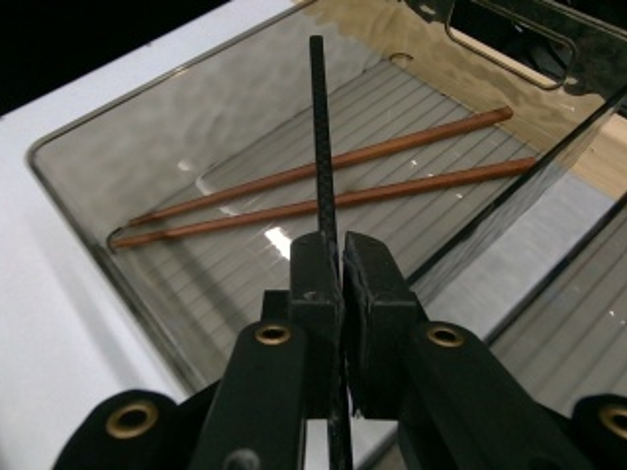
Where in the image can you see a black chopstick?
(320, 126)

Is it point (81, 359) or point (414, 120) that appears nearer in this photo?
point (81, 359)

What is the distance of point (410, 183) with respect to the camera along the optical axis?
0.834 feet

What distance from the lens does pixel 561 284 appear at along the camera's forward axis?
0.226 meters

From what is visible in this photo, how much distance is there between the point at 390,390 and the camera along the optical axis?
0.073 metres

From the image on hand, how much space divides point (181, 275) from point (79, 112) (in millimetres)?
166

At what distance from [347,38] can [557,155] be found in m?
0.160

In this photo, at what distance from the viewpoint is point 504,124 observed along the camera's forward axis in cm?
28.5

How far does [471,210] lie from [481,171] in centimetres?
2.6

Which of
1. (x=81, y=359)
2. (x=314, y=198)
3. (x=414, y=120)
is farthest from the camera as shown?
(x=414, y=120)

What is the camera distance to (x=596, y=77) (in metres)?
0.236

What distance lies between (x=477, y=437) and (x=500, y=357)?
0.579 ft

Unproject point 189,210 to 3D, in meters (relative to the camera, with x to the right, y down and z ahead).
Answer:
(-0.074, -0.015, 0.250)

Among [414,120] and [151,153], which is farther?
[414,120]

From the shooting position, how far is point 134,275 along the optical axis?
22.9cm

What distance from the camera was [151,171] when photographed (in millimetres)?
237

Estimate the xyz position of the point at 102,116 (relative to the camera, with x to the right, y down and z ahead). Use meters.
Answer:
(-0.099, -0.056, 0.195)

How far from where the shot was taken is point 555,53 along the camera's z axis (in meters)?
0.248
